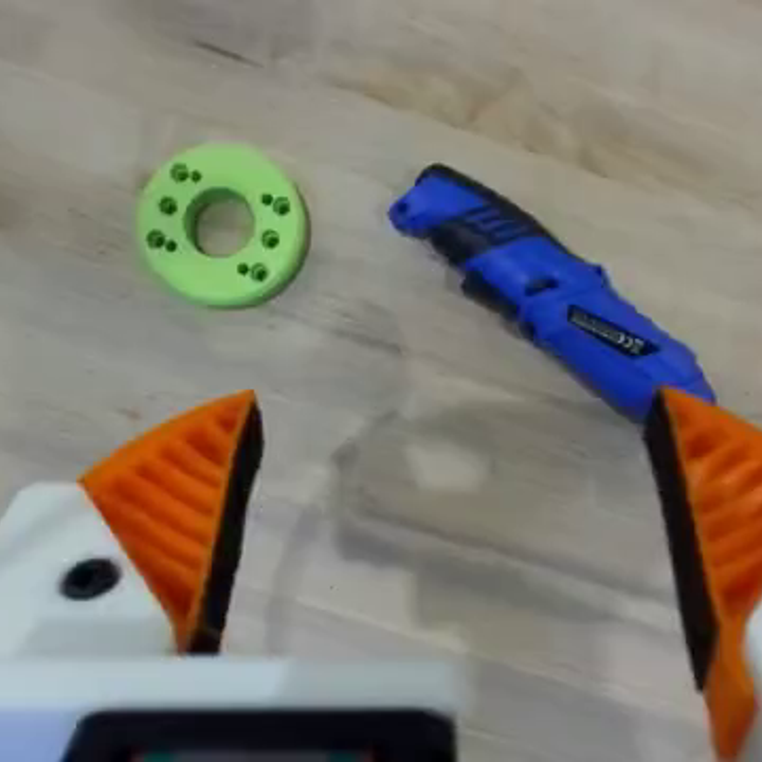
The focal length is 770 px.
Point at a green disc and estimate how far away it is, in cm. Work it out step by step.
Position in the image: (223, 170)
Edge pixels: (163, 166), (283, 286)
Apparent size = √((283 − 163)² + (286 − 166)²) = 170 px
Real size ≈ 9.1 cm
Depth = focal length × real size ÷ apparent size = 770 × 9.1 ÷ 170 = 41.2 cm
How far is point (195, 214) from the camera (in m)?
0.425
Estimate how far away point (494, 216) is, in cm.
40.7
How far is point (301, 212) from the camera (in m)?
0.423
